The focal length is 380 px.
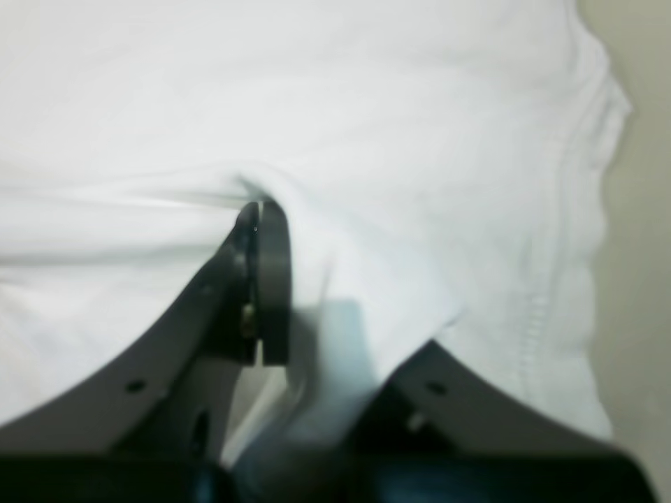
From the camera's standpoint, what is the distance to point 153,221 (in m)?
0.14

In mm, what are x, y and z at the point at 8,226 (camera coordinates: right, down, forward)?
(-118, -9, 129)

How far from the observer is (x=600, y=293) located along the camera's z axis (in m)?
0.18

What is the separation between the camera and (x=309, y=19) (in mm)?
172

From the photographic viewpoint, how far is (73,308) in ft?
0.45

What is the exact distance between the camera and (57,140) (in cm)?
14.9

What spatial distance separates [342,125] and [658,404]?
0.18 metres

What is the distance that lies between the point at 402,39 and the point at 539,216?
0.329ft

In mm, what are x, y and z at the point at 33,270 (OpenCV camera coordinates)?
(-112, 7, 134)

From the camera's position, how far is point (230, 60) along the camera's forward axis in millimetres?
165

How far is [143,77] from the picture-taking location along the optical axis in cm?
15.9

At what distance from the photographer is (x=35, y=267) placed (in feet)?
0.44

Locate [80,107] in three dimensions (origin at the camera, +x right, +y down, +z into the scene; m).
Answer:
(-0.107, -0.061, 0.153)

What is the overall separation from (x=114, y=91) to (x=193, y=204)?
63 mm

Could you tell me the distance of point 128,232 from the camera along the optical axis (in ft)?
0.45

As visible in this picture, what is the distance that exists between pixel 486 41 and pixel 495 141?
50mm

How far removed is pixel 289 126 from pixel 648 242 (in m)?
0.17

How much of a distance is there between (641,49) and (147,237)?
247 millimetres
